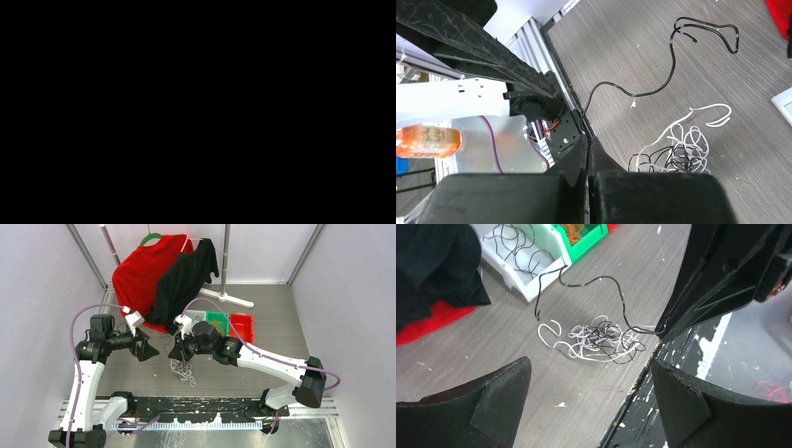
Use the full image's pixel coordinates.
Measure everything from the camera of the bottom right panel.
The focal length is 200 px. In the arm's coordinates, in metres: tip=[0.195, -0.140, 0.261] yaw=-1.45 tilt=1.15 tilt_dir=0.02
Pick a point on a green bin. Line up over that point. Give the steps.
Green bin: at (585, 246)
Going straight down, the gripper lands at: (561, 380)
Gap right in the image ≈ 0.034 m
Gap up in the image ≈ 0.275 m
Image right, in the arm's axes = (cos(yaw), sin(yaw)) = (cos(-1.45), sin(-1.45)) = (0.121, -0.993)
Image up, in the arm's axes = (-sin(yaw), cos(yaw)) = (0.993, 0.121)
Move = gap right · image right + gap up · image up = 0.034 · (0.121, -0.993) + 0.275 · (0.993, 0.121) = (0.277, 0.000) m
Goal = tip + move = (0.195, -0.140) + (0.277, 0.000) = (0.472, -0.140) m
Length of the move = √(0.277² + 0.000²) = 0.277 m
Already lined up (within 0.02 m)? 0.277 ≥ 0.02, so no
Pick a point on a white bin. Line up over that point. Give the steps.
White bin: at (531, 294)
Going straight down, the gripper lands at: (561, 380)
Gap right in the image ≈ -0.066 m
Gap up in the image ≈ 0.151 m
Image right, in the arm's axes = (cos(yaw), sin(yaw)) = (cos(-1.45), sin(-1.45)) = (0.121, -0.993)
Image up, in the arm's axes = (-sin(yaw), cos(yaw)) = (0.993, 0.121)
Move = gap right · image right + gap up · image up = -0.066 · (0.121, -0.993) + 0.151 · (0.993, 0.121) = (0.142, 0.084) m
Goal = tip + move = (0.195, -0.140) + (0.142, 0.084) = (0.337, -0.056) m
Length of the move = √(0.142² + 0.084²) = 0.165 m
Already lined up (within 0.02 m)? 0.165 ≥ 0.02, so no
